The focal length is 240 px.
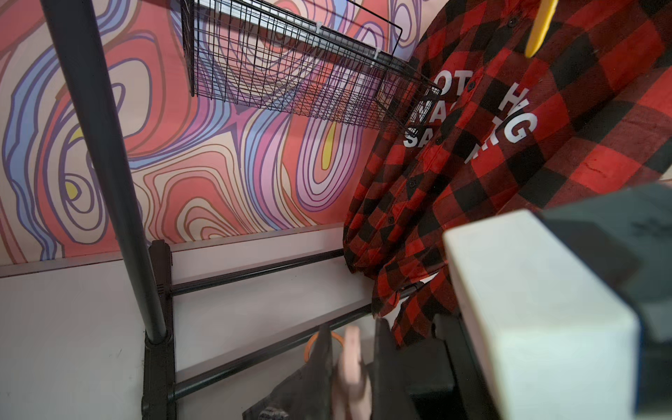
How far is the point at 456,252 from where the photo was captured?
0.198 ft

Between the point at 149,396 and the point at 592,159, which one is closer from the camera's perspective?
the point at 592,159

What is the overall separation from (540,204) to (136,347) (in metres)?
0.594

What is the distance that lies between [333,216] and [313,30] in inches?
19.41

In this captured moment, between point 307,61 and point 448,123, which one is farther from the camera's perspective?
point 307,61

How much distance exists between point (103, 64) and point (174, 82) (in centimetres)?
27.4

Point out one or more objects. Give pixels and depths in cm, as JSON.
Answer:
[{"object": "pink clothespin", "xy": [350, 366], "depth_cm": 7.1}]

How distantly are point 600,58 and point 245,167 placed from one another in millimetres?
559

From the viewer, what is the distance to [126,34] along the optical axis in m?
0.321

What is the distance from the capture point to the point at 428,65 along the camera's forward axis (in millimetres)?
461

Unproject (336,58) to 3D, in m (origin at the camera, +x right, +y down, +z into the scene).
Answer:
(0.000, -0.268, 0.452)

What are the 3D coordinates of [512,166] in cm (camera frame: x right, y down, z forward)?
(23.7, -5.1, 31.6)

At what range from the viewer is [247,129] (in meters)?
0.480

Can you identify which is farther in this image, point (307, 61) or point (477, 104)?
point (307, 61)

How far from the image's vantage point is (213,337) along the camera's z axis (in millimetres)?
416

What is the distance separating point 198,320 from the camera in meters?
0.428

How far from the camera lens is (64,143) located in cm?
35.7

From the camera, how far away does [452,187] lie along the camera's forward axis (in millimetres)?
356
